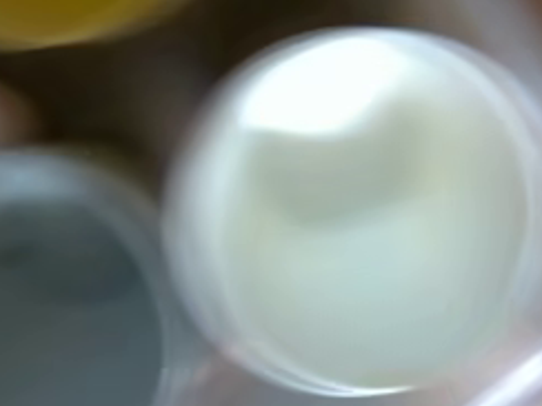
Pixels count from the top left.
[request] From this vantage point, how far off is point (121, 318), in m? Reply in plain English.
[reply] 0.237 m, roughly.
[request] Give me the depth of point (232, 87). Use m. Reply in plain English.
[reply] Roughly 0.224 m.
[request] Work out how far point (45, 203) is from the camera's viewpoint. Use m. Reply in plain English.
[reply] It's roughly 0.225 m from the lens.
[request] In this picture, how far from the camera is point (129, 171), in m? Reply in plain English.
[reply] The camera is 0.229 m from point (129, 171).
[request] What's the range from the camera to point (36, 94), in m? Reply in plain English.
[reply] Roughly 0.222 m.
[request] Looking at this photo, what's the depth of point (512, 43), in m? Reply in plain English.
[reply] 0.225 m.
